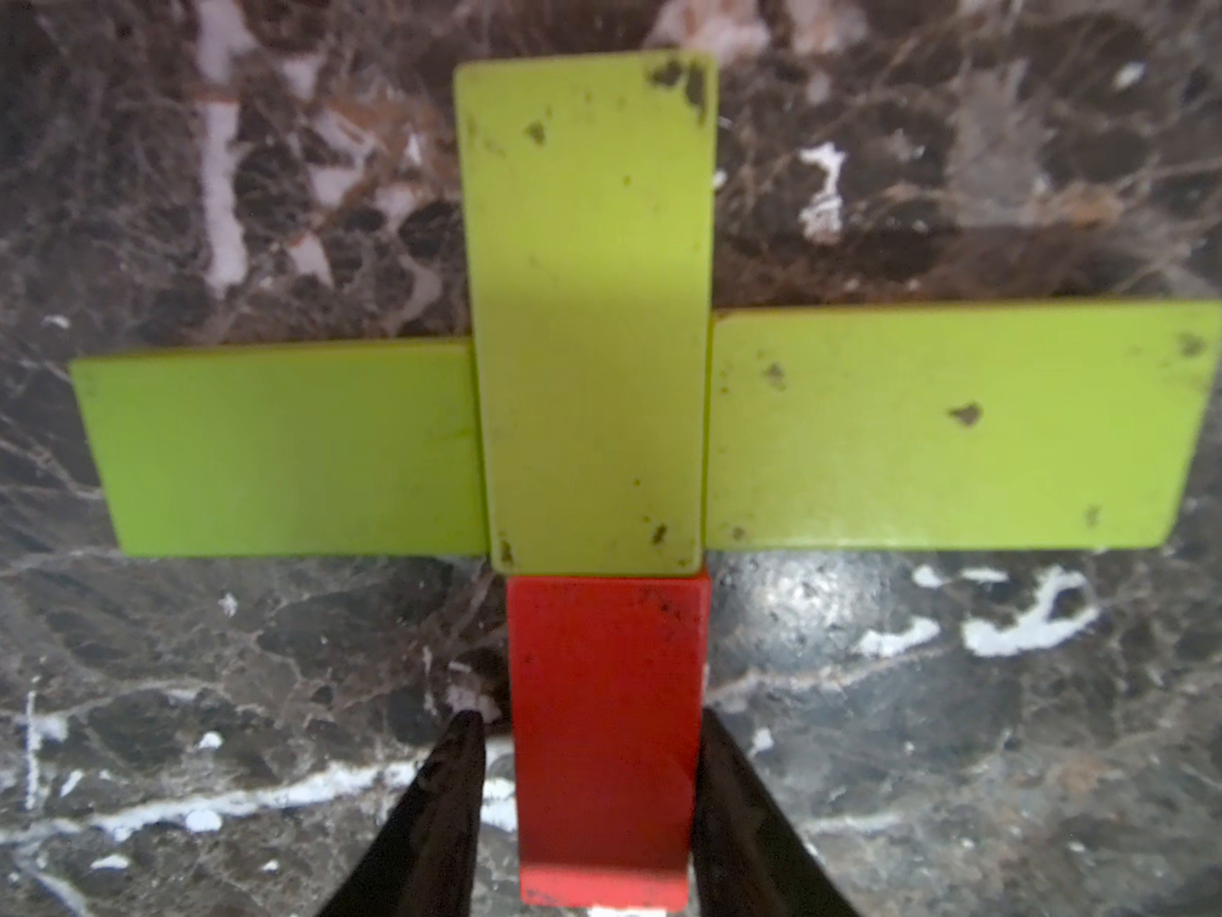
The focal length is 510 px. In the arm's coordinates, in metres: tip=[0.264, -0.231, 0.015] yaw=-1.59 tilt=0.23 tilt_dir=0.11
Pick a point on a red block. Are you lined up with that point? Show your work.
Red block: at (606, 651)
Spot straight below the gripper: (581, 735)
Error right in the picture ~ 0.004 m
Error up in the picture ~ 0.027 m
Picture right, in the arm's axes = (cos(yaw), sin(yaw)) = (cos(-1.59), sin(-1.59)) = (-0.019, -1.000)
Picture up, in the arm's axes = (-sin(yaw), cos(yaw)) = (1.000, -0.019)
Move = error right * picture right + error up * picture up = 0.004 * (-0.019, -1.000) + 0.027 * (1.000, -0.019) = (0.027, -0.005) m
Target = tip + move = (0.264, -0.231) + (0.027, -0.005) = (0.291, -0.236) m
Length of the move = sqrt(0.027**2 + (-0.005)**2) = 0.027 m
Lined up (within 0.02 m)? 0.027 >= 0.02, so no
